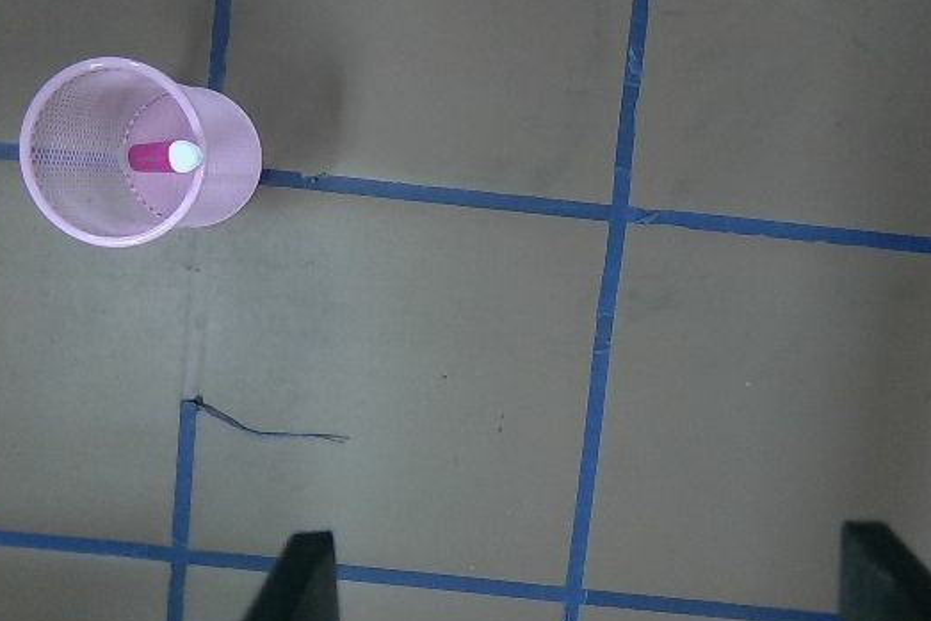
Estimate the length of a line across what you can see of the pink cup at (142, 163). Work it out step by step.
Physical span ≈ 11.5 cm
Edges: (26, 119), (244, 202)
Span in pixels = √((244 − 26)² + (202 − 119)²) = 233 px
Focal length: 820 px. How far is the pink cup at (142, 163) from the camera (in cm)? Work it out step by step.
Distance from the camera = focal length × physical span ÷ span in pixels = 820 × 11.5 ÷ 233 = 40.5 cm
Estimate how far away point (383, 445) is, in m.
0.51
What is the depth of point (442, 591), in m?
0.51
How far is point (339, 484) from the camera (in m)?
0.51
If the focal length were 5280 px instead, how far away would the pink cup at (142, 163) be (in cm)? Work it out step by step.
Distance from the camera = focal length × physical span ÷ span in pixels = 5280 × 11.5 ÷ 233 = 260.6 cm
